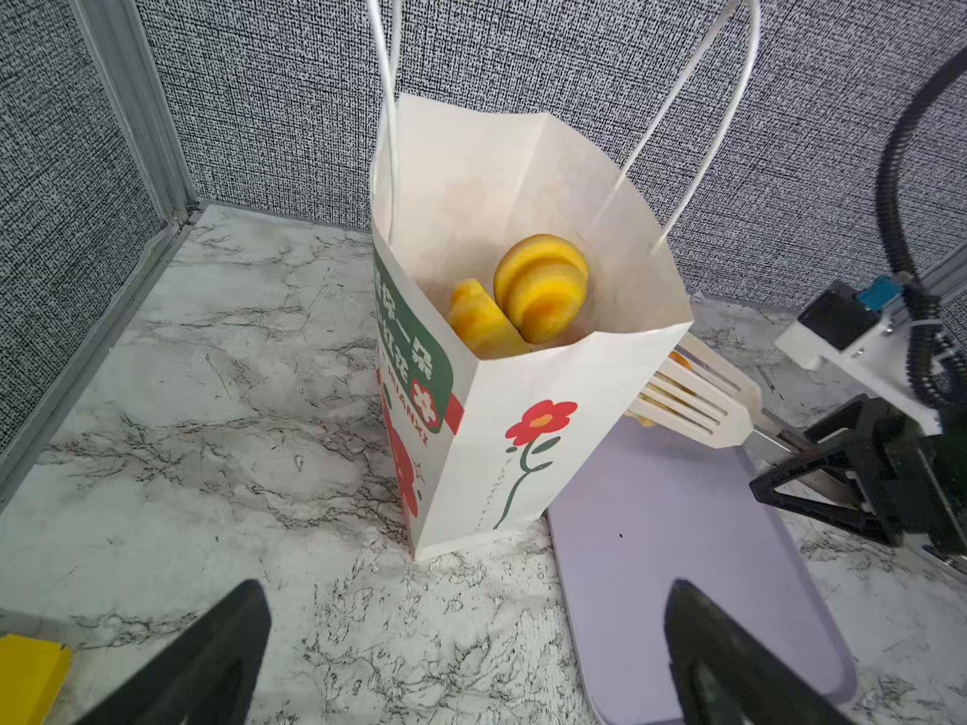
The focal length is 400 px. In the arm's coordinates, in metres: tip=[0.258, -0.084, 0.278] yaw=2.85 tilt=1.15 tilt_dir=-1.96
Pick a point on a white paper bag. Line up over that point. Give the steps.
White paper bag: pixel (524, 409)
Going straight down, the gripper lands at: (381, 675)
Gap right in the picture ≈ 0.040 m
Gap up in the picture ≈ 0.082 m
Picture right, in the arm's axes = (cos(yaw), sin(yaw)) = (cos(2.85), sin(2.85)) = (-0.958, 0.287)
Picture up, in the arm's axes = (-sin(yaw), cos(yaw)) = (-0.287, -0.958)
Move = gap right · picture right + gap up · picture up = 0.040 · (-0.958, 0.287) + 0.082 · (-0.287, -0.958) = (-0.062, -0.067) m
New position = tip + move = (0.258, -0.084) + (-0.062, -0.067) = (0.196, -0.151) m
Length of the move = √((-0.062)² + (-0.067)²) = 0.091 m
Lined up already (within 0.02 m)? 0.091 ≥ 0.02, so no
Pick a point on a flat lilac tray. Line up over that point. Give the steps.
Flat lilac tray: pixel (682, 533)
Going straight down, the gripper lands at: (381, 675)
Gap right in the picture ≈ 0.287 m
Gap up in the picture ≈ 0.113 m
Picture right, in the arm's axes = (cos(yaw), sin(yaw)) = (cos(2.85), sin(2.85)) = (-0.958, 0.287)
Picture up, in the arm's axes = (-sin(yaw), cos(yaw)) = (-0.287, -0.958)
Move = gap right · picture right + gap up · picture up = 0.287 · (-0.958, 0.287) + 0.113 · (-0.287, -0.958) = (-0.307, -0.026) m
New position = tip + move = (0.258, -0.084) + (-0.307, -0.026) = (-0.049, -0.110) m
Length of the move = √((-0.307)² + (-0.026)²) = 0.308 m
Lined up already (within 0.02 m)? 0.308 ≥ 0.02, so no
